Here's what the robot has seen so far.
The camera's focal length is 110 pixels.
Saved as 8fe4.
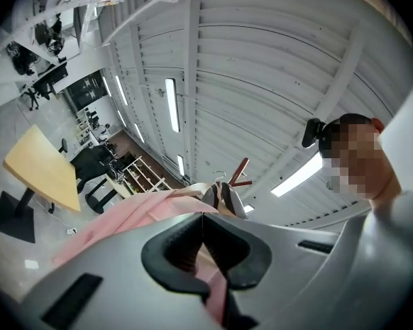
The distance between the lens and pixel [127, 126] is 4.38 m.
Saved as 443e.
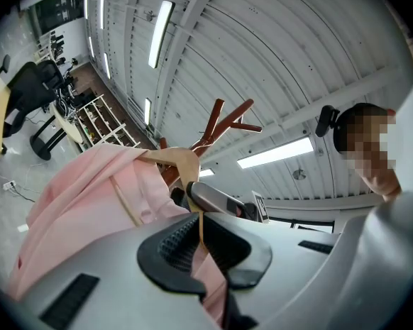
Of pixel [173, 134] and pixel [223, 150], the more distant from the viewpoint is pixel [173, 134].
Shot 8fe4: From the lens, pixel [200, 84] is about 1.62 m away.
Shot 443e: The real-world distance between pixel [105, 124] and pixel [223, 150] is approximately 4.04 m.
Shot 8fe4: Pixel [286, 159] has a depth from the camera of 1.41 m.
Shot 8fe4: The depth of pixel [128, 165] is 4.28 m.
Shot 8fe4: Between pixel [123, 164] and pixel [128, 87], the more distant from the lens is pixel [123, 164].
